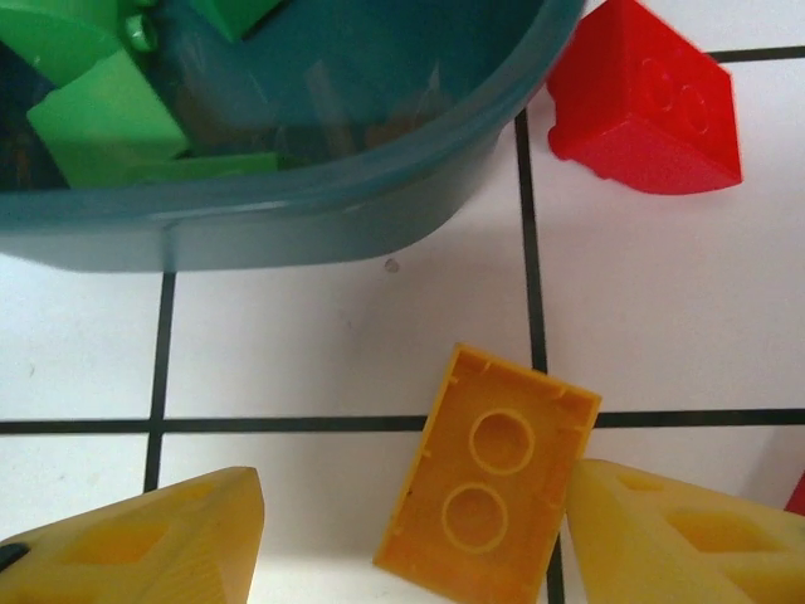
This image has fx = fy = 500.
Input: How far should I advance the hand so its fingertips are level with the loose orange-yellow brick at [491, 483]? Round it.
Output: 2 cm
Input: how far is the loose orange-yellow brick at [491, 483] off the gripper centerline, left or right? Round it.
Output: right: 2 cm
